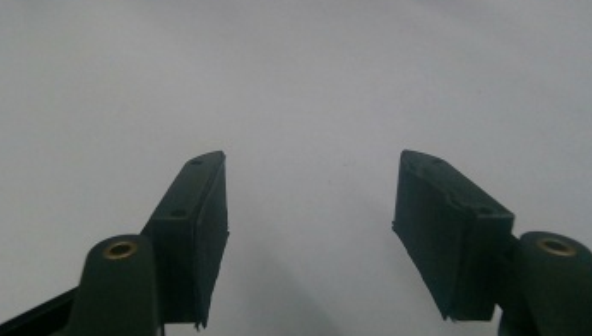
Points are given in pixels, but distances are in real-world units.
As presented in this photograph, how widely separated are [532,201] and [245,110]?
0.145 m

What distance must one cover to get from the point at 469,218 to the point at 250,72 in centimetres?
17.6

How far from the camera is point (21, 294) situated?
0.444 ft

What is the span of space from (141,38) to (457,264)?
0.240 m

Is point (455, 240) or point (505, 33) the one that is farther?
point (505, 33)

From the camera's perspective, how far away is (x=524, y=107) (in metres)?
0.212

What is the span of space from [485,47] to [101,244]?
26.2 cm

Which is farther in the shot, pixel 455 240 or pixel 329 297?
pixel 329 297

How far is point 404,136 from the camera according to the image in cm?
19.4

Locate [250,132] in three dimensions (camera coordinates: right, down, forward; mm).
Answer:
(-24, -18, 191)

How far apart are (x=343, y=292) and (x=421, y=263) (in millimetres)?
59

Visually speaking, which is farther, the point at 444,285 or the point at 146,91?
the point at 146,91

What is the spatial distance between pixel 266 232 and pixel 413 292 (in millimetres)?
61

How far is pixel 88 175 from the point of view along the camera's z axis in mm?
170

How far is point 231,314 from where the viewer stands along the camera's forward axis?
0.135 m

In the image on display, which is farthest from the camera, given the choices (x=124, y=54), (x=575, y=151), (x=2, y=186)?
(x=124, y=54)

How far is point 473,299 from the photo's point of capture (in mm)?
76

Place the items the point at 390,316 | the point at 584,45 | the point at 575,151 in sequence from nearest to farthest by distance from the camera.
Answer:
the point at 390,316 < the point at 575,151 < the point at 584,45

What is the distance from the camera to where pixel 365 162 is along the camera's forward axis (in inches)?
7.17

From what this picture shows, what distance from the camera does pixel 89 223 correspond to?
0.507 feet

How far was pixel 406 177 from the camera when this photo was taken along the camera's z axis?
0.093 m

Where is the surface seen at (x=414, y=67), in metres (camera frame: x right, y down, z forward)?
(0.074, -0.062, 0.232)

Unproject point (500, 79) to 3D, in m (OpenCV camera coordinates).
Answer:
(0.123, -0.053, 0.227)
